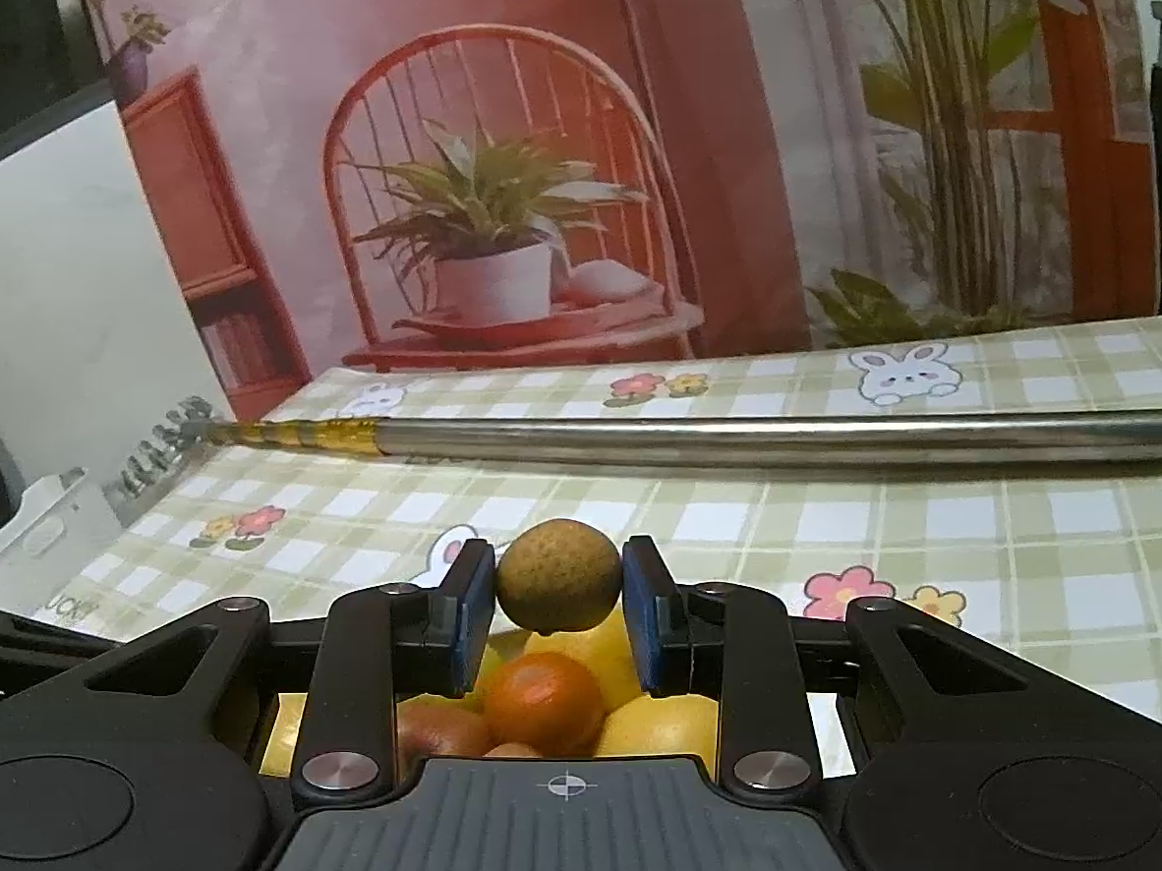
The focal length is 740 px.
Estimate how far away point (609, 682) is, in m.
0.247
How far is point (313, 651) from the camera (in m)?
0.090
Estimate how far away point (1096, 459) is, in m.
0.318
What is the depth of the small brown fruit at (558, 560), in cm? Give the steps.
Physical size ≈ 2.3 cm
Edge pixels: (558, 519), (558, 632)
Size in the image = 632 − 519 = 113 px
Distance from the camera = focal length × physical size ÷ size in the image = 740 × 2.3 ÷ 113 = 15.1 cm
